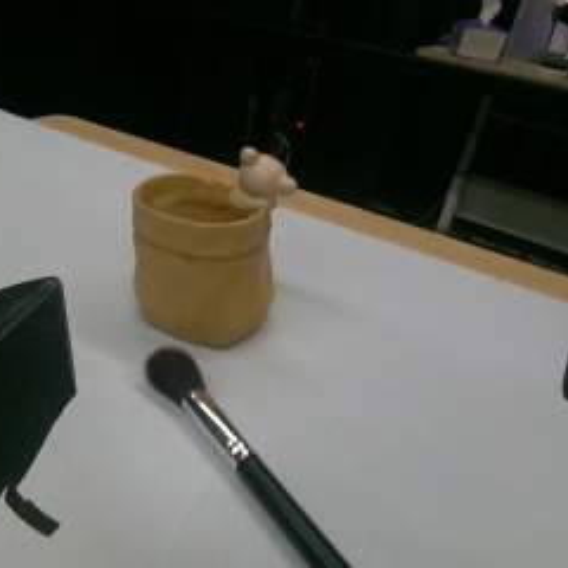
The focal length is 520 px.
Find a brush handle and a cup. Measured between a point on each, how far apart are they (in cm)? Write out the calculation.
Brush handle: pixel (306, 538), depth: about 19.2 cm
Cup: pixel (202, 240), depth: about 26.1 cm
Difference across the image: about 12.7 cm
Depth difference = 26.1 - 19.2 = 6.9 cm
Total distance = sqrt(difference across the image^2 + depth difference^2) = sqrt(12.7^2 + 6.9^2) = 14.5 cm
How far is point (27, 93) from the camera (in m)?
1.279
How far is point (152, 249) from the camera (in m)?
0.276
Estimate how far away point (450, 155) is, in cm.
162.4
